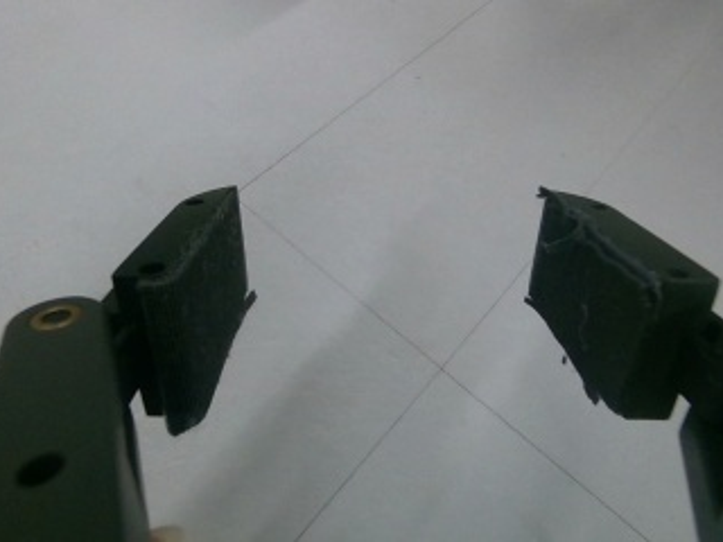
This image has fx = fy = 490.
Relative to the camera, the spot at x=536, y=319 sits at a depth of 15.5 centimetres.
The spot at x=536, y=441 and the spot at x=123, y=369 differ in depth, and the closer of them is the spot at x=123, y=369.
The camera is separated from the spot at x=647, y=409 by 8.3 centimetres.
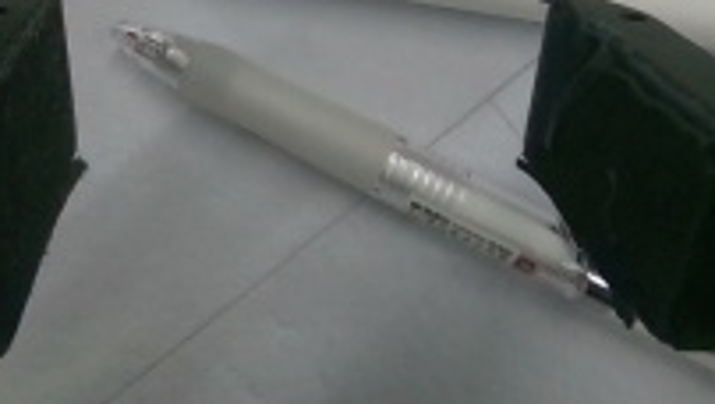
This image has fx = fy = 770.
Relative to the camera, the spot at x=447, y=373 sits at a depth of 14.0 centimetres.
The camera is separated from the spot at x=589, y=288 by 13.5 centimetres.
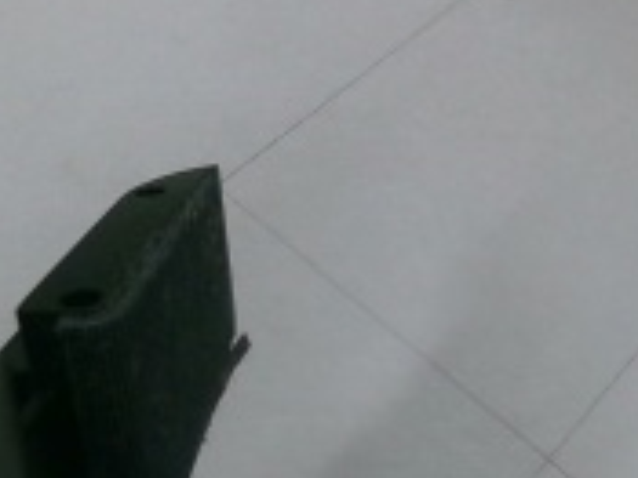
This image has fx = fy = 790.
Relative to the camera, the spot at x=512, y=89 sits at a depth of 19.0 centimetres.
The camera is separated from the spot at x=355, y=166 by 18.1 centimetres.
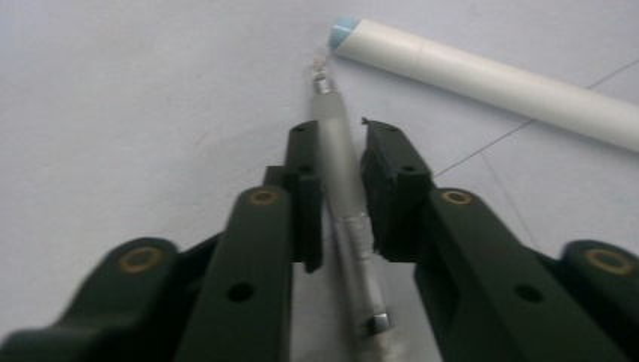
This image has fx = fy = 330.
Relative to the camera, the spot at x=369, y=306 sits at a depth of 9.1 centimetres.
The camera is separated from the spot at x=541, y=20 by 11.0 centimetres.
